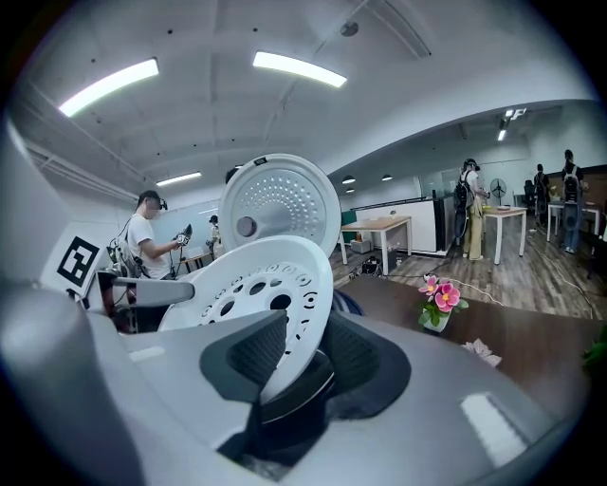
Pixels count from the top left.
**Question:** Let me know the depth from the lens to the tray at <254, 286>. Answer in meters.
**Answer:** 0.15 m.

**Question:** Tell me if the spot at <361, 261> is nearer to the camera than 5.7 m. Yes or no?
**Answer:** Yes.

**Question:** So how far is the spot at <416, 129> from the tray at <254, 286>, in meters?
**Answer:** 2.93 m.

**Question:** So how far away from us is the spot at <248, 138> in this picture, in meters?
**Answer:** 3.36 m.

